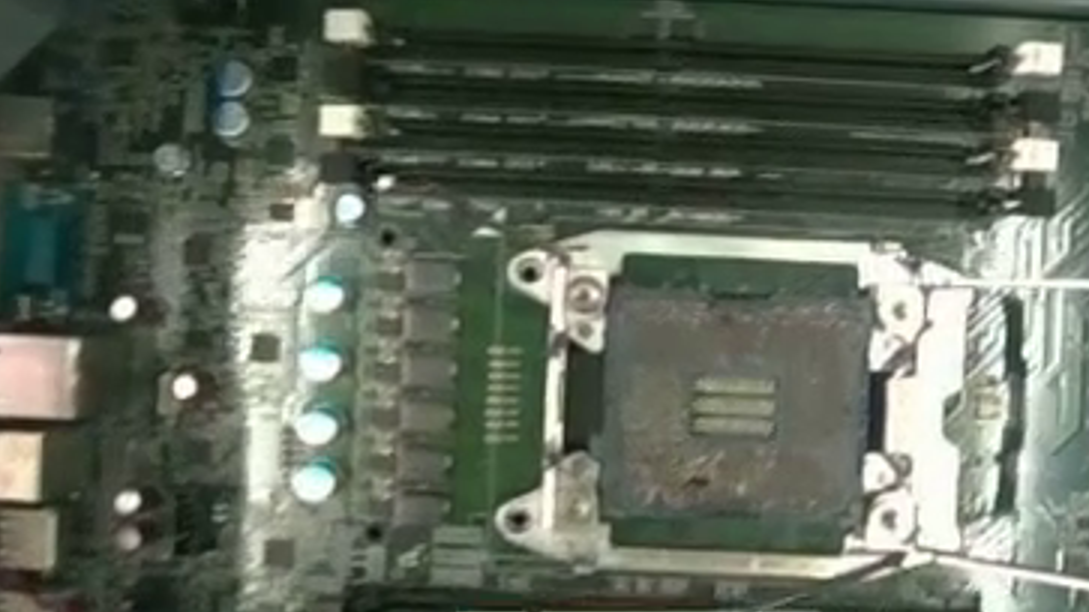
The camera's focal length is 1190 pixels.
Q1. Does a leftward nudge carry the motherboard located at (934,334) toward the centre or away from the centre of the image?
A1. toward the centre

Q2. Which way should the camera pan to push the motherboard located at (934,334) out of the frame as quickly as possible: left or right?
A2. left

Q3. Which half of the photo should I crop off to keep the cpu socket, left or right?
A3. left

